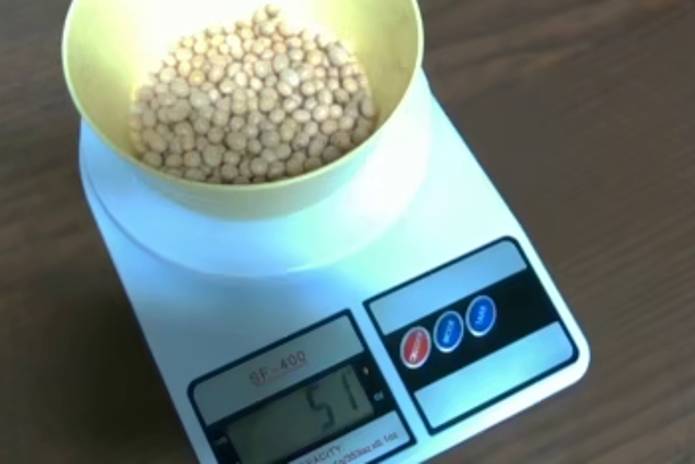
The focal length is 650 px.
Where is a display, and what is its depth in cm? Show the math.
Position in the image: (323, 405)
Edges: (236, 450), (363, 388)
Span in pixels = √((363 - 236)² + (450 - 388)²) = 141 px
Actual span ≈ 5.1 cm
Distance = focal length · actual span / span in pixels = 650 · 5.1 / 141 = 23.5 cm
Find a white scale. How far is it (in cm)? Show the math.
Position in the image: (359, 326)
Edges: (150, 346), (485, 178)
Span in pixels = √((485 - 150)² + (346 - 178)²) = 375 px
Actual span ≈ 15.0 cm
Distance = focal length · actual span / span in pixels = 650 · 15.0 / 375 = 26.0 cm
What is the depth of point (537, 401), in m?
0.24
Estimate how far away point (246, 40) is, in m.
0.26
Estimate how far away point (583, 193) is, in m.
0.29
